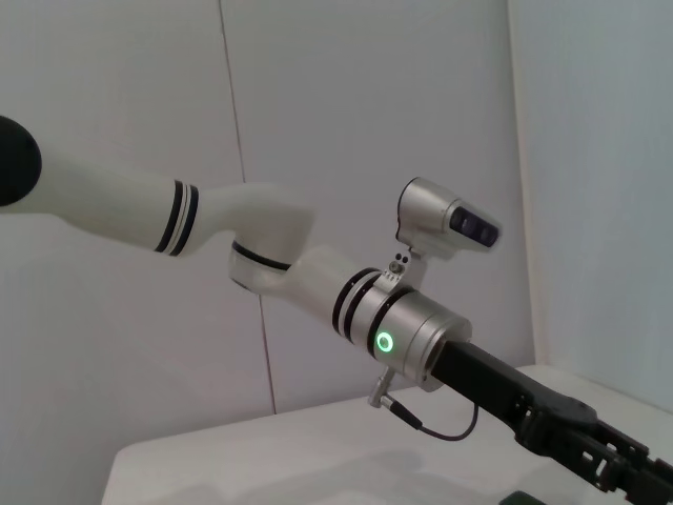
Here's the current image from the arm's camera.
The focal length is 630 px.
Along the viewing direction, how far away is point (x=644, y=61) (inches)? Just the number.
24.6
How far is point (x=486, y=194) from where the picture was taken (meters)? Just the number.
0.807
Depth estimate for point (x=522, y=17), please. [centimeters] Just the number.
77.0
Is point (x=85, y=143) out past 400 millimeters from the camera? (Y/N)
Y
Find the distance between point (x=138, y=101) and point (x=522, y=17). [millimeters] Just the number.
458
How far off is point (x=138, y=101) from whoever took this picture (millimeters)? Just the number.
692
